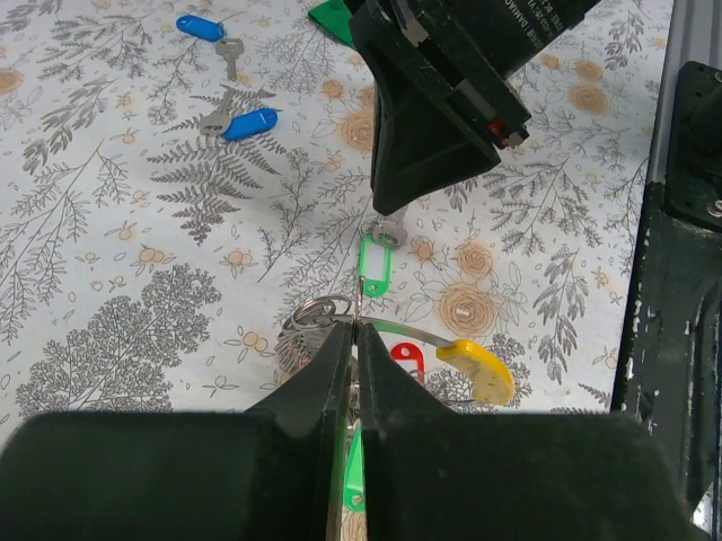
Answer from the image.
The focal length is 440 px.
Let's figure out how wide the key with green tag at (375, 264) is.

Probably around 2.2 cm.

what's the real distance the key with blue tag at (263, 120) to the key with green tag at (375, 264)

It comes to 15.4 cm.

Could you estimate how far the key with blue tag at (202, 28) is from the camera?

Looks like 39.8 cm.

